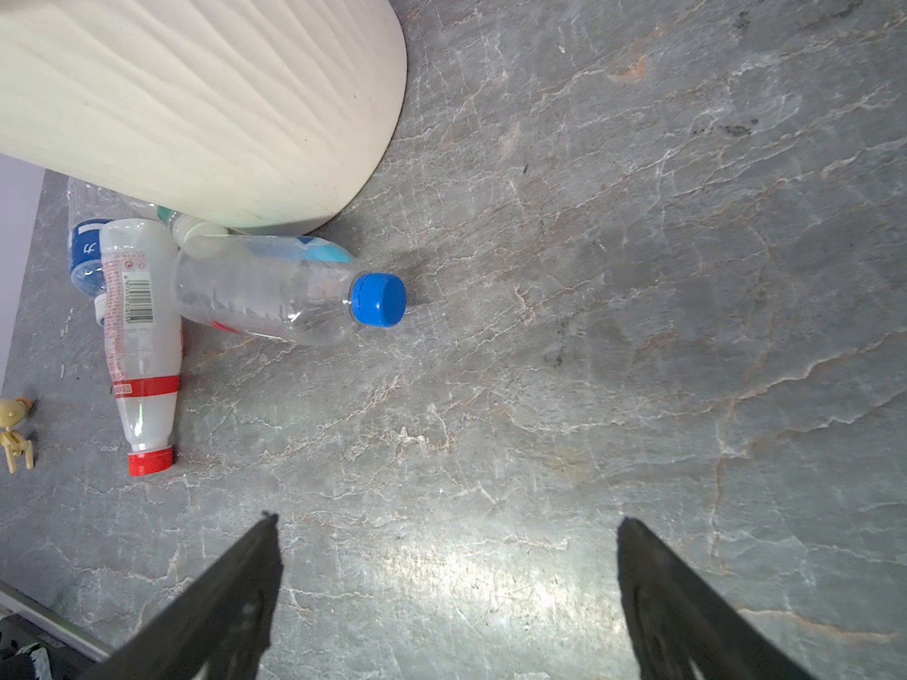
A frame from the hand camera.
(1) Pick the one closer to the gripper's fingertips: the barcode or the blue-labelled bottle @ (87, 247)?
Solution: The barcode
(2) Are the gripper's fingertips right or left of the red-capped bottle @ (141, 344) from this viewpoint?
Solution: Right
